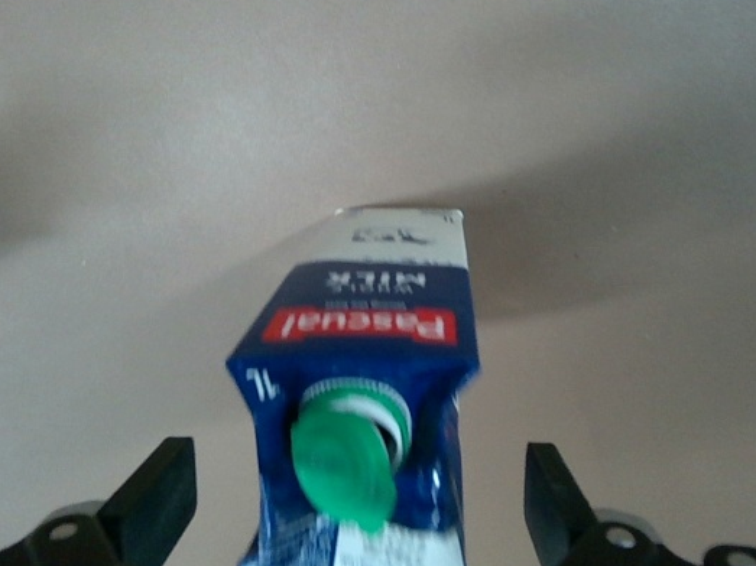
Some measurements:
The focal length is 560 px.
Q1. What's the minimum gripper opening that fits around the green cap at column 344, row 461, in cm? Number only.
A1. 2.8

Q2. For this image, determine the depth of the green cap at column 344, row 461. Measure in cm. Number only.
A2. 13.8

